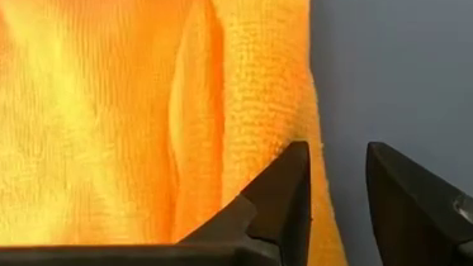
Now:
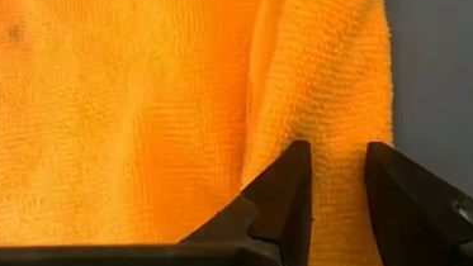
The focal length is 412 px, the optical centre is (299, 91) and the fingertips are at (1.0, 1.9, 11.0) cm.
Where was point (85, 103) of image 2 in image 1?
out of view
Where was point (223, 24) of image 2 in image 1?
[136, 90]
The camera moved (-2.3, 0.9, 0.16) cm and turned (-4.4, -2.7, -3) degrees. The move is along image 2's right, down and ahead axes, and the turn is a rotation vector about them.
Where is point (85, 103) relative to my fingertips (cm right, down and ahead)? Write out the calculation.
Same point in image 1: out of view, so can't triangulate
Depth by eye ~ 14.6 cm
Right of the camera = (x - centre x) * depth / focal length = (85 - 299) * 14.6 / 412 = -7.6 cm
Down from the camera = (y - centre y) * depth / focal length = (103 - 91) * 14.6 / 412 = 0.4 cm
Offset = (right, down, depth) - fingertips = (-7.6, 0.4, 14.6) - (1.0, 1.9, 11.0) = (-8.6, -1.5, 3.6) cm
Between the fingers? no
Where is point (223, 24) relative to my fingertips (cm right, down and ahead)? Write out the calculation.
Same point in image 1: (136, 90)
Lens distortion: small
Without the rotation = (136, 90) rotated by (4.4, 2.7, 3) degrees = (159, 51)
Shift in x = 159 - 223 = -64 px
Pixels from centre = 159 - 299 = -140 px
Depth = (focal length * move right - pixels from centre * move ahead) / shift = (412 * (-2.3) - (-140) * 0.16) / (-64) = (-947.6 - (-22.4)) / (-64) = -925.2 / (-64) = 14.5 cm
Right of the camera = (x - centre x) * depth / focal length = (223 - 299) * 14.5 / 412 = -2.7 cm
Down from the camera = (y - centre y) * depth / focal length = (24 - 91) * 14.5 / 412 = -2.4 cm
Offset = (right, down, depth) - fingertips = (-2.7, -2.4, 14.5) - (1.0, 1.9, 11.0) = (-3.7, -4.3, 3.5) cm
Between the fingers? no
